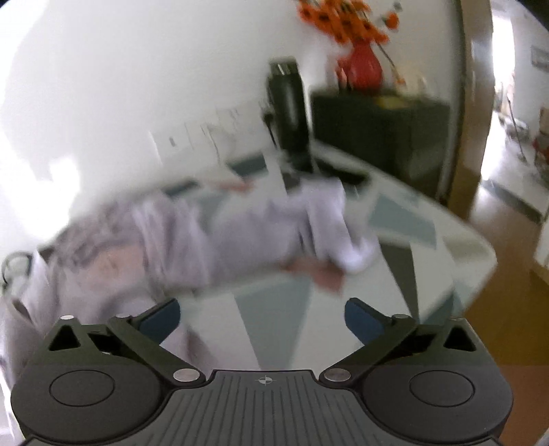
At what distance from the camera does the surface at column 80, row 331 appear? 64mm
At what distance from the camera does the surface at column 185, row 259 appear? 360mm
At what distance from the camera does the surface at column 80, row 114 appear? 412mm
